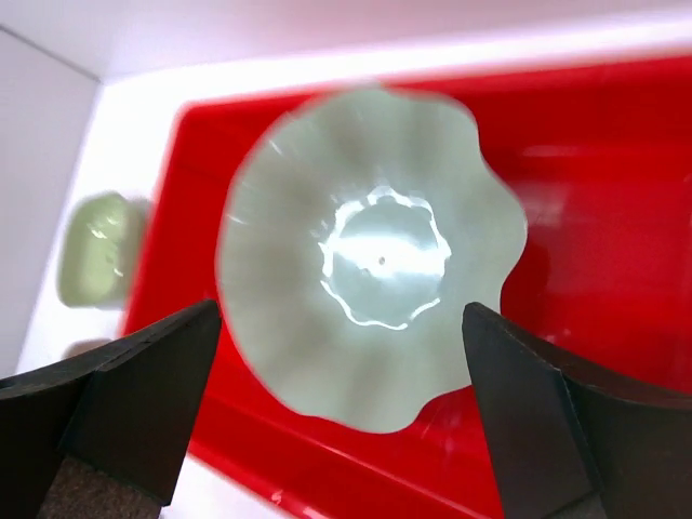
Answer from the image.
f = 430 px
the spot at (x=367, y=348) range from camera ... 30.7 centimetres
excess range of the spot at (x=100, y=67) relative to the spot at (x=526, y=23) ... 29.8 centimetres
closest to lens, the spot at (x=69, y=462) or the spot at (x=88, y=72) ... the spot at (x=69, y=462)
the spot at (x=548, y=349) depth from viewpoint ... 9.7 centimetres
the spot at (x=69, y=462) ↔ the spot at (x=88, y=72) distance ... 74.4 centimetres
